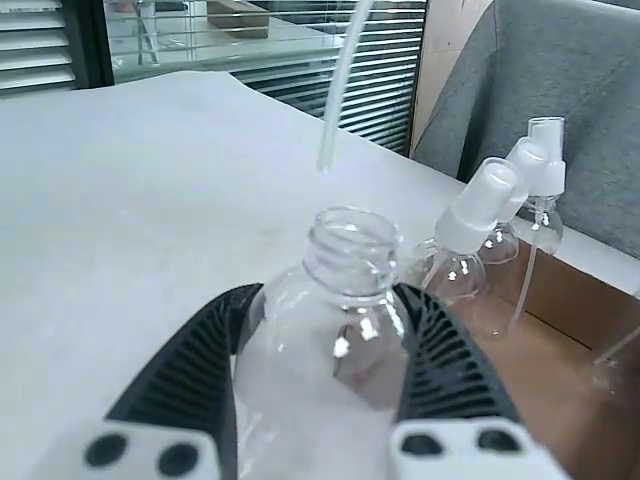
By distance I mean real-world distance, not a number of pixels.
distance from the spot at pixel (x=616, y=44) to the spot at pixel (x=217, y=421)? Answer in a sentence.
The real-world distance between the spot at pixel (x=616, y=44) and the spot at pixel (x=217, y=421) is approximately 454 millimeters.
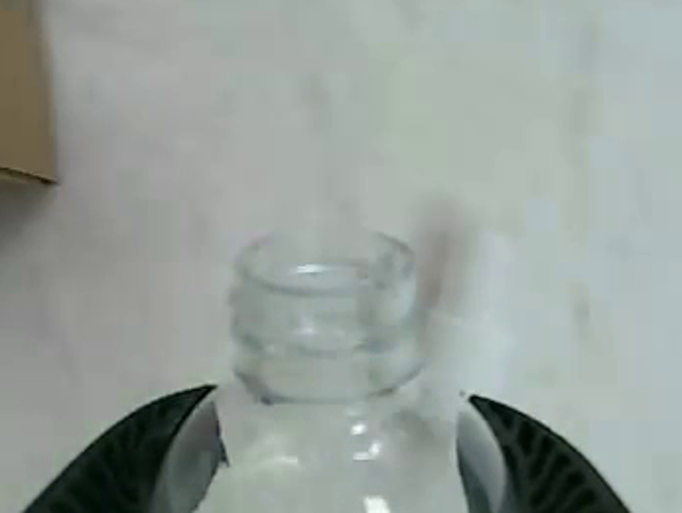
distance from the spot at pixel (x=669, y=385) to the spot at pixel (x=217, y=115)? Answer in a sentence.
The real-world distance between the spot at pixel (x=669, y=385) and the spot at pixel (x=217, y=115) is approximately 138 millimeters.
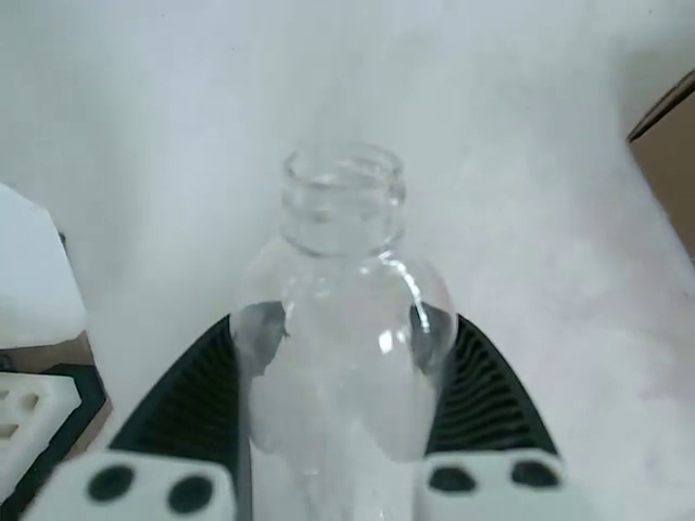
distance from the spot at pixel (x=353, y=91) to the spot at pixel (x=277, y=116)? Answer in a sentence.
The real-world distance between the spot at pixel (x=353, y=91) and the spot at pixel (x=277, y=116) is approximately 32 millimeters.
